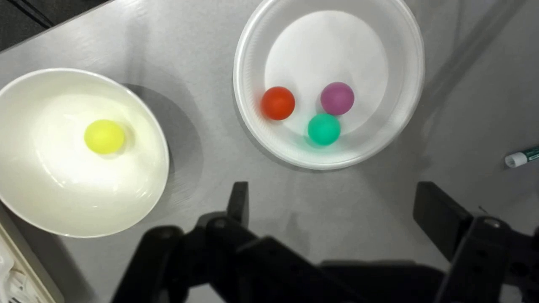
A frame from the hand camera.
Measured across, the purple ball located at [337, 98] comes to 3.8 cm.
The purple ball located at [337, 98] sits 35.0 cm from the camera.
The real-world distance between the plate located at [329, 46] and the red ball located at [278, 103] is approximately 9.4 cm.
